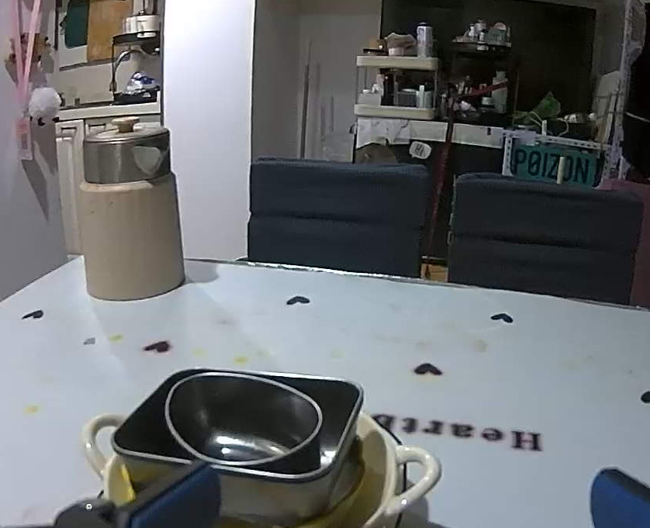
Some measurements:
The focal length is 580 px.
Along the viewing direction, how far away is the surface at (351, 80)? 260.2 cm
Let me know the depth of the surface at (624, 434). 43.7 cm
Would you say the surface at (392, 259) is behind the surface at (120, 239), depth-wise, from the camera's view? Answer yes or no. Yes
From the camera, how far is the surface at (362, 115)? 227.8 cm
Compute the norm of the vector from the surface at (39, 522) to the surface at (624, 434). 48.2 cm
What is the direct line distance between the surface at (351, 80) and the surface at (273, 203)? 159.6 cm
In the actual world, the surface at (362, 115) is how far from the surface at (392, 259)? 127.5 cm
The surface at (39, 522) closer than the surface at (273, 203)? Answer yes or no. Yes
